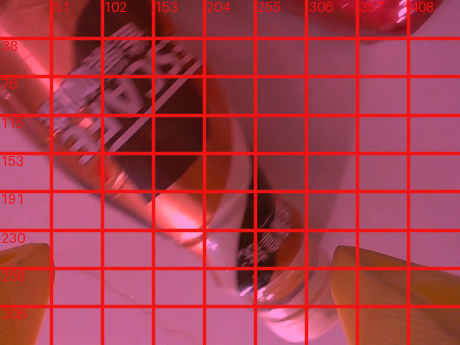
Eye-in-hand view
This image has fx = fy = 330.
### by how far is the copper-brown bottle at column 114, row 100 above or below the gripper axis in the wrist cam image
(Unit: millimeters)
The copper-brown bottle at column 114, row 100 is 45 mm up.

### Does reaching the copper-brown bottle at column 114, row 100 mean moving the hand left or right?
From what I can see, left.

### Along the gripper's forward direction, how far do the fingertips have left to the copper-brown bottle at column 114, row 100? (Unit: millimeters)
That'd be 7 mm.

